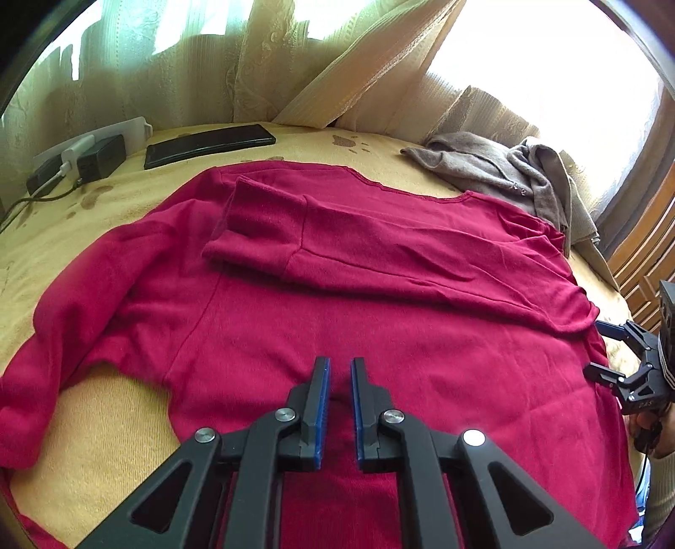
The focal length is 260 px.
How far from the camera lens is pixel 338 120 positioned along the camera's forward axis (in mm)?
337

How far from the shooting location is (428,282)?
6.62 inches

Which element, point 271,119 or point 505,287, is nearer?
point 505,287

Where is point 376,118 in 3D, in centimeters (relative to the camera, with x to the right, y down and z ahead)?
(5.7, -28.9, 34.3)

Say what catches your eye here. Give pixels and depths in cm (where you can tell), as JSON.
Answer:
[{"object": "power strip", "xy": [136, 129]}, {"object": "red sweater", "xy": [379, 270], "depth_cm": 16.5}]

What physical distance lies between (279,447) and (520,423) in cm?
14.7

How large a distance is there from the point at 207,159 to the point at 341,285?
0.218 meters

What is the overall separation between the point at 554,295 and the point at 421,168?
0.791ft

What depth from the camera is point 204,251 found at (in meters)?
0.137

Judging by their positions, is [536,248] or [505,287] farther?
[536,248]

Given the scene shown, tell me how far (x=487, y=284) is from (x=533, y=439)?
0.413 ft

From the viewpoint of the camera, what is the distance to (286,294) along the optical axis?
146mm

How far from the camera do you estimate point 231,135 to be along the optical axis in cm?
26.3

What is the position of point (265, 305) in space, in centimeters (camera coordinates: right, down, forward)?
(-4.1, 0.5, 13.9)

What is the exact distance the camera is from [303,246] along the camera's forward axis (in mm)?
157

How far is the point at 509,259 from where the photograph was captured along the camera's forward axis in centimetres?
20.1

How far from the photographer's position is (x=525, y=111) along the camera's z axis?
1.129ft

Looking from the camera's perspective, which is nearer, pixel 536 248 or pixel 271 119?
pixel 536 248
